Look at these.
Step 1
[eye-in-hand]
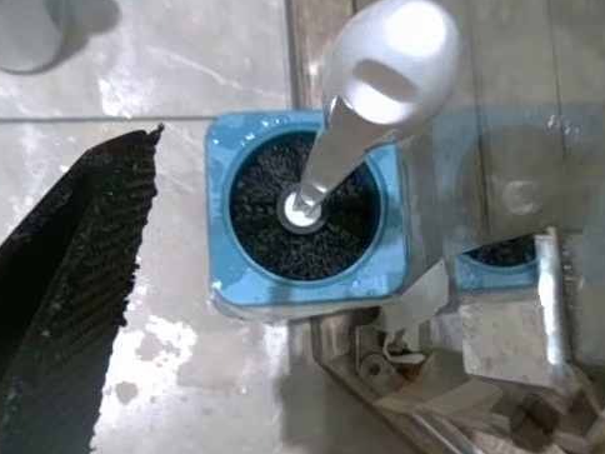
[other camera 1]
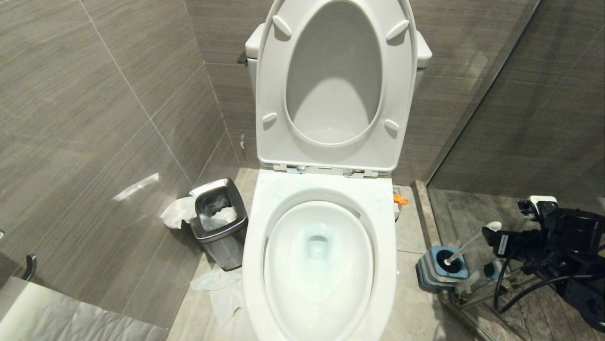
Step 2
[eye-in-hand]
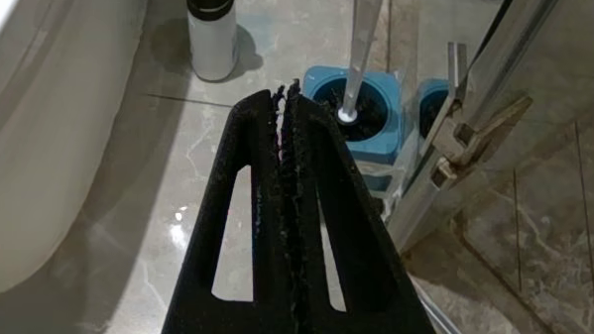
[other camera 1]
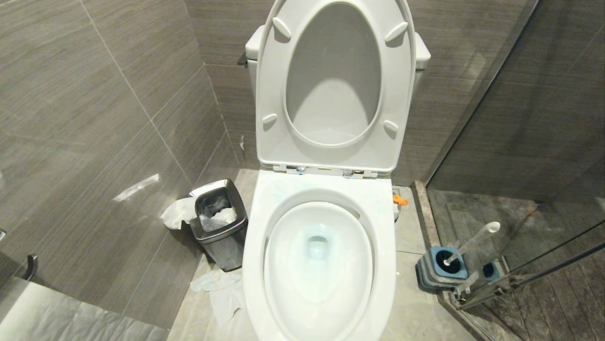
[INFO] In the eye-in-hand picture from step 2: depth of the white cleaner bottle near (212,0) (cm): 72.8
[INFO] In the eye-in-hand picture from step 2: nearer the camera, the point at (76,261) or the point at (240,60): point at (76,261)
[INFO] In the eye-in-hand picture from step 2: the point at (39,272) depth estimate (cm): 72.8
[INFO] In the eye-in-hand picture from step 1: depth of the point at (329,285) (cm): 41.5
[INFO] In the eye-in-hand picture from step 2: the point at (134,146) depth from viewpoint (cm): 81.6
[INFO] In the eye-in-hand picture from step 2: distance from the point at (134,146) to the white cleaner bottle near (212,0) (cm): 22.1
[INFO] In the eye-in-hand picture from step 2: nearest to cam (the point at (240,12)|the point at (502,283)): point at (502,283)
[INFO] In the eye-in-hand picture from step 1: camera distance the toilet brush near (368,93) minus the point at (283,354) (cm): -43.0
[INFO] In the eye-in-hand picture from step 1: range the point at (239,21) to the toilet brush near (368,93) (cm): 47.7
